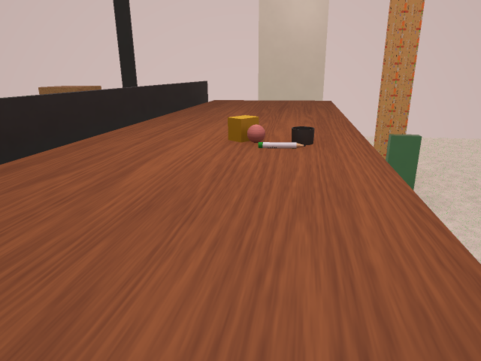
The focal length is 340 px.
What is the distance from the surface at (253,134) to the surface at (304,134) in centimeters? 10.6
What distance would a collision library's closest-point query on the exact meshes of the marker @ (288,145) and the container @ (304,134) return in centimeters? 3.0
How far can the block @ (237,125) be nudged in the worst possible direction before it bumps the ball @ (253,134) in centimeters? 0.5
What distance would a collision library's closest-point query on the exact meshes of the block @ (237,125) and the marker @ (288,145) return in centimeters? 6.5
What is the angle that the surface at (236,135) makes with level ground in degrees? 90
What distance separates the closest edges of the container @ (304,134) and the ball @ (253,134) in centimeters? 5.7
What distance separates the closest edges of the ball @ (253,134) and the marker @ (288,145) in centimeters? 3.3
